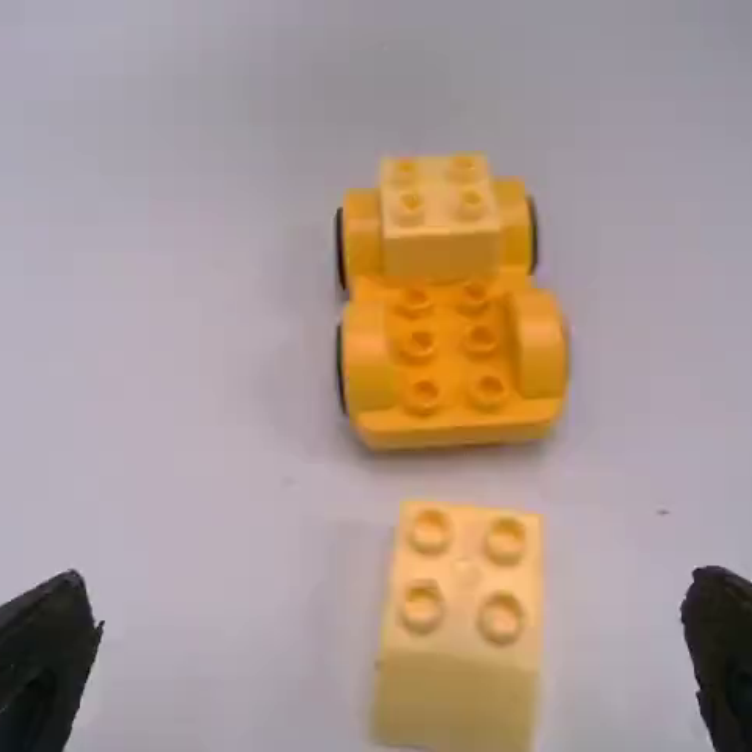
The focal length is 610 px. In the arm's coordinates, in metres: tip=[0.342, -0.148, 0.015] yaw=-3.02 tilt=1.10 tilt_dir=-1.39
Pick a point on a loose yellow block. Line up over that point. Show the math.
Loose yellow block: pixel (461, 629)
Going straight down, the gripper lands at: (410, 654)
Offset right in the picture ≈ 0.010 m
Offset up in the picture ≈ 0.005 m
Picture right, in the arm's axes = (cos(yaw), sin(yaw)) = (cos(-3.02), sin(-3.02)) = (-0.993, -0.121)
Picture up, in the arm's axes = (-sin(yaw), cos(yaw)) = (0.121, -0.993)
Move = offset right × picture right + offset up × picture up = 0.010 × (-0.993, -0.121) + 0.005 × (0.121, -0.993) = (-0.009, -0.006) m
Goal = tip + move = (0.342, -0.148) + (-0.009, -0.006) = (0.333, -0.154) m
Distance to move = √((-0.009)² + (-0.006)²) = 0.011 m
Already lined up (within 0.02 m)? 0.011 < 0.02, so yes
